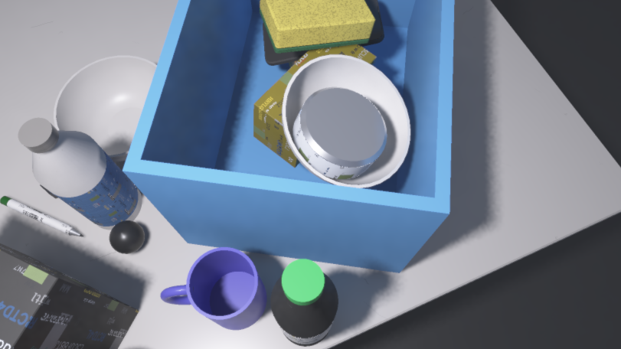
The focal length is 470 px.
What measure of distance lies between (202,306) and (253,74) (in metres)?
0.34

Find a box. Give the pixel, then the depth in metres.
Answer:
[34,304], 0.360 metres

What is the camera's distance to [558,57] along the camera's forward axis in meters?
1.49

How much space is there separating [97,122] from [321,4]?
34.7 cm

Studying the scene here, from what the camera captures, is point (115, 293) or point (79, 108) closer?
point (115, 293)

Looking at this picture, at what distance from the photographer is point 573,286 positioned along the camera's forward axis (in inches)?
47.51

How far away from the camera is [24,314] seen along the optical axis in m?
0.36

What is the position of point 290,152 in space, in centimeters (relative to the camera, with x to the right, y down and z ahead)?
(-2.2, -2.4, 52.2)

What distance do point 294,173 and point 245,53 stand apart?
0.21m

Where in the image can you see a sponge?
(315, 15)

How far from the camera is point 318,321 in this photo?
1.284 ft

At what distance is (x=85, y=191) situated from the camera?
0.48 metres

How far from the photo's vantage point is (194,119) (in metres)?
0.51

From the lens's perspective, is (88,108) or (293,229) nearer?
(293,229)

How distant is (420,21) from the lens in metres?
0.57

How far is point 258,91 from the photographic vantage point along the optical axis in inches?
26.10

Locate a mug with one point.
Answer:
(222, 289)

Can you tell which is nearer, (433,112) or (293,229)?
(433,112)

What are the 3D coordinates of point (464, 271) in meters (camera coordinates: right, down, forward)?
(0.183, 0.116, 0.565)

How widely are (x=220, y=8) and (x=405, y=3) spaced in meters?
0.27

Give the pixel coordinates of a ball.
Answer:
[126, 236]
